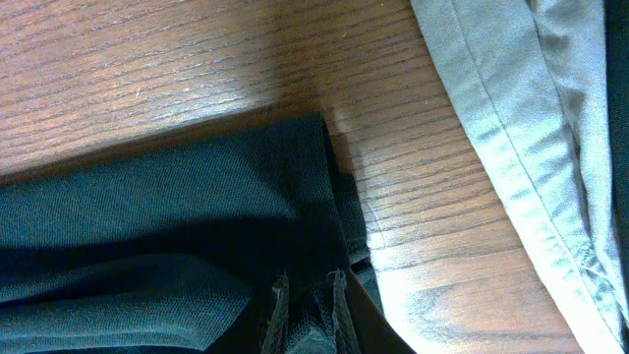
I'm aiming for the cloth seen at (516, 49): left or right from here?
Right.
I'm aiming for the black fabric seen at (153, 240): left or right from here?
Left.
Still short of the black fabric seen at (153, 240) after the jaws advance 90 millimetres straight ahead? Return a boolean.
False
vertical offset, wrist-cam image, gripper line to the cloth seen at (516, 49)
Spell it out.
Up: sixty-five millimetres.
